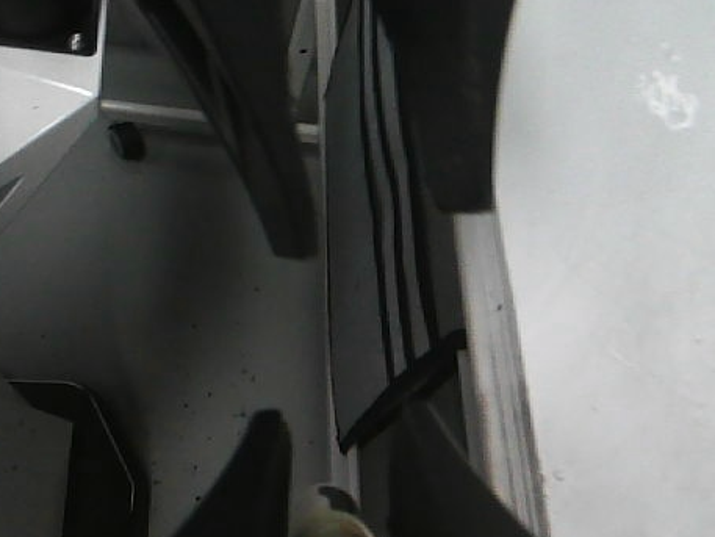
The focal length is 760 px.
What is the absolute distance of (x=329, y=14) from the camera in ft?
3.31

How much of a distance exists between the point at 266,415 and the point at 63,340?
1124 mm

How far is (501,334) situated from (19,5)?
30.3 centimetres

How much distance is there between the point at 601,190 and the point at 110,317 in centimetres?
100.2

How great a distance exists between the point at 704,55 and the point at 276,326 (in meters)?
0.98

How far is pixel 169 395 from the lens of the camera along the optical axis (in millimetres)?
1148

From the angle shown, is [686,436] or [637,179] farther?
[637,179]

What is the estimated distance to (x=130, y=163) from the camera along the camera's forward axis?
51.33 inches

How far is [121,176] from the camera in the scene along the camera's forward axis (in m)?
1.29

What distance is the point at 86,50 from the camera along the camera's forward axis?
0.44 meters

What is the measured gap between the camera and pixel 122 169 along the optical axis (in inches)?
51.05

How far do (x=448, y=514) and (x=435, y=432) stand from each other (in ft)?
0.07

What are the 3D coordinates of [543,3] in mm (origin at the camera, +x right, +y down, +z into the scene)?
(87, -124, 362)

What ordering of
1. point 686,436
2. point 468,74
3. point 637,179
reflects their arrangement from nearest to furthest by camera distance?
point 468,74 → point 686,436 → point 637,179

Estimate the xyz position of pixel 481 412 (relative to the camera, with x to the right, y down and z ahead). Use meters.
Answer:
(0.048, 0.056, 0.300)

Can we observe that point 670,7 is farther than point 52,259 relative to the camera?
No

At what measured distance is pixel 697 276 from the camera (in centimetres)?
27.7

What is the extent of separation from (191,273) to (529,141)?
0.97 m

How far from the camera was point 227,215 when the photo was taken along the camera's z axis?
1.30 meters

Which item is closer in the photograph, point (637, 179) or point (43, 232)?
point (637, 179)

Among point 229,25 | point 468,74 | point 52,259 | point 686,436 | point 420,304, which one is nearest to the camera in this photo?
point 229,25

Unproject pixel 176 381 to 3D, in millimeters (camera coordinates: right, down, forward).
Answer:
(-276, 171, 1161)

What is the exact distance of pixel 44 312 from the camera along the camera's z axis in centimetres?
116.1
